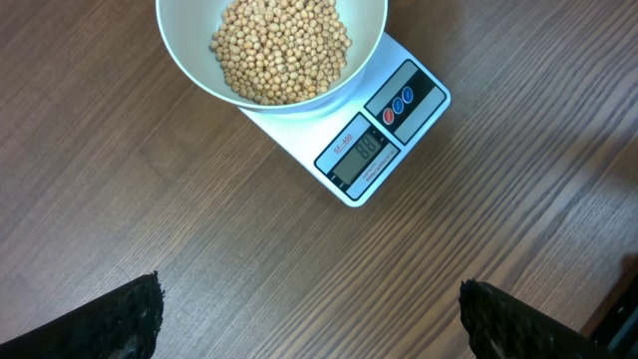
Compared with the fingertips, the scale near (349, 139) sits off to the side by 2.8 cm to the right.
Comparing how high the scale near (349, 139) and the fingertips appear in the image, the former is higher.
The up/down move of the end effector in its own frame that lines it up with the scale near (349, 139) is 2.7 cm down.
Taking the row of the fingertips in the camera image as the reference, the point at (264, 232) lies above it.
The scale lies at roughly 30.5 cm from the camera.
